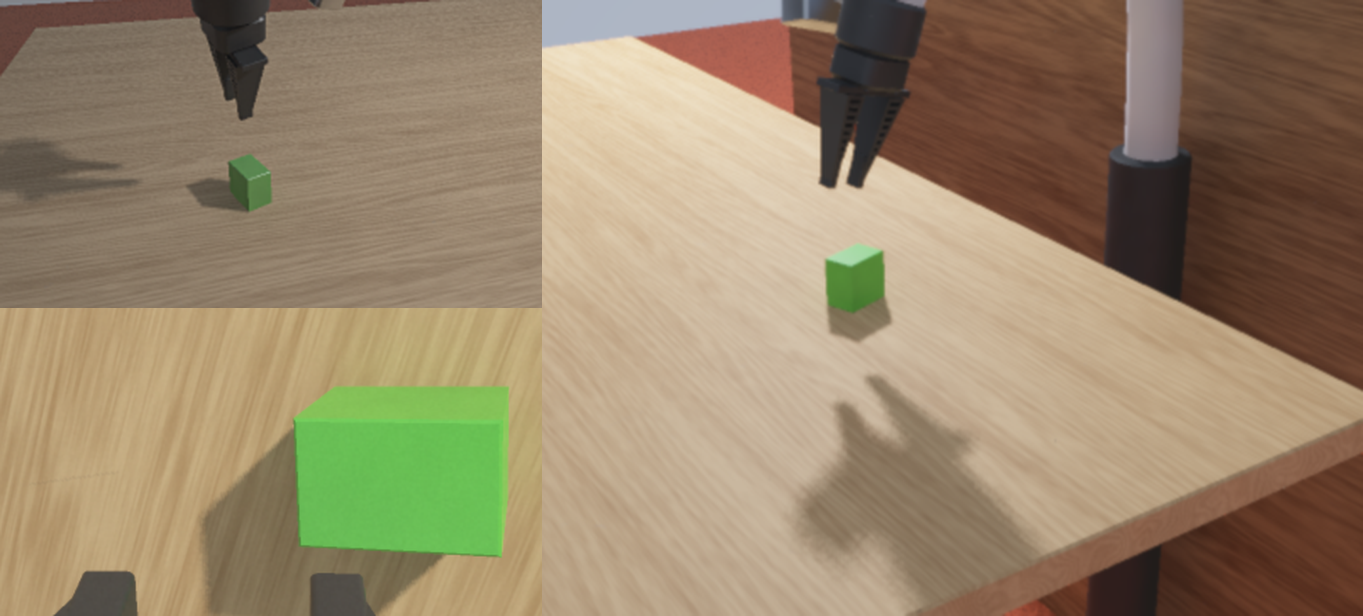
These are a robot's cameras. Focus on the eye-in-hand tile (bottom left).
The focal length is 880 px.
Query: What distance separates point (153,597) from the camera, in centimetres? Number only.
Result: 25.6
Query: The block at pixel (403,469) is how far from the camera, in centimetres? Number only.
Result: 18.2
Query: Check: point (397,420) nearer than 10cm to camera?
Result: No.
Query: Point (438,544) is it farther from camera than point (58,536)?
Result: No.
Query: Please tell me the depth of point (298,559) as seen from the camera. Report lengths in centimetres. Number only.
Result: 24.0
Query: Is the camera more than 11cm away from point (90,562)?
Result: Yes.
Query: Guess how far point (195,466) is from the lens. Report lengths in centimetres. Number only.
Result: 24.2
